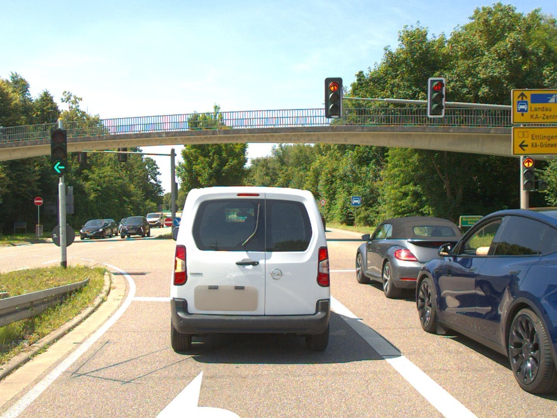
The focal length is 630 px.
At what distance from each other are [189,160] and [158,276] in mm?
33672

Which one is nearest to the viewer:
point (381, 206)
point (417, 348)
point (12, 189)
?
point (417, 348)

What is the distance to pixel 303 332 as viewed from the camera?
645 cm

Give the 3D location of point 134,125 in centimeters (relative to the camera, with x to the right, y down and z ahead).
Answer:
(-961, -533, 4160)

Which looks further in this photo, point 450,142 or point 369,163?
point 369,163

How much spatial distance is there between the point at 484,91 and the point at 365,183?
72.9 feet

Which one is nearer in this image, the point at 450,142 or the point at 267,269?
the point at 267,269

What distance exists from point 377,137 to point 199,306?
30697mm

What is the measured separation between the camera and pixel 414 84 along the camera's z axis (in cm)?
3958

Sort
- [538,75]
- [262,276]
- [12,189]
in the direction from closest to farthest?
1. [262,276]
2. [538,75]
3. [12,189]

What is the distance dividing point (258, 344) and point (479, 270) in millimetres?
2607

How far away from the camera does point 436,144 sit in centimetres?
3543

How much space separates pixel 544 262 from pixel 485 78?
108ft

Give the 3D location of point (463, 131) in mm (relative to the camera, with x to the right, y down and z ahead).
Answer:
(9975, -3991, 34198)

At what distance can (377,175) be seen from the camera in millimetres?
57673

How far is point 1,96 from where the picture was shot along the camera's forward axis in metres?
58.3

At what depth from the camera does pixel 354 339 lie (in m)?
7.86

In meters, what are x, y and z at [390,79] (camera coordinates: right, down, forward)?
(6.92, -7.66, 39.28)

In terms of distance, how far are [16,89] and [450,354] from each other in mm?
63163

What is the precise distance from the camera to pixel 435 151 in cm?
4164

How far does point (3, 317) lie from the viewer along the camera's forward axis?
718cm

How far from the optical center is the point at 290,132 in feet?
119
